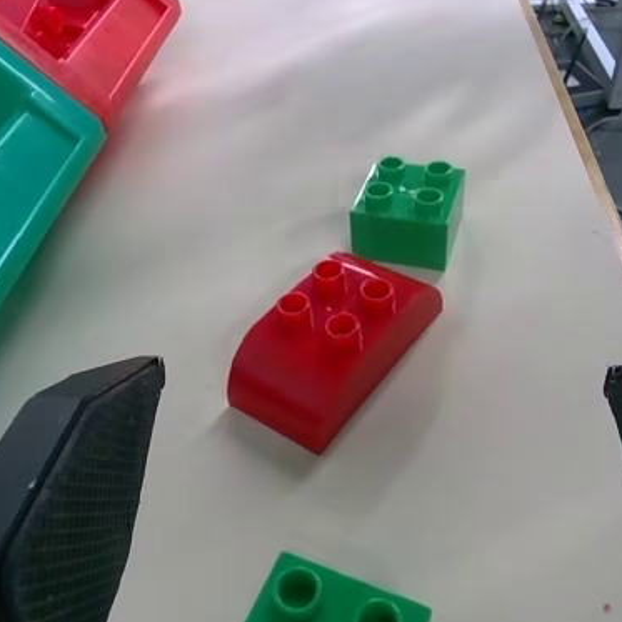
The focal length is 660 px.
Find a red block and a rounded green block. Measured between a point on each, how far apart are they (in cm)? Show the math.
Red block: pixel (314, 357), depth ≈ 16.8 cm
Rounded green block: pixel (14, 147), depth ≈ 20.9 cm
Difference in the image plane ≈ 11.8 cm
Depth difference = 20.9 - 16.8 = 4.1 cm
Straight-line distance = √(difference in the image plane² + depth difference²) = √(11.8² + 4.1²) = 12.5 cm
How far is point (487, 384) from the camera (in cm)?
18.5
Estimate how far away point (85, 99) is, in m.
0.24
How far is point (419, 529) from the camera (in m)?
0.16
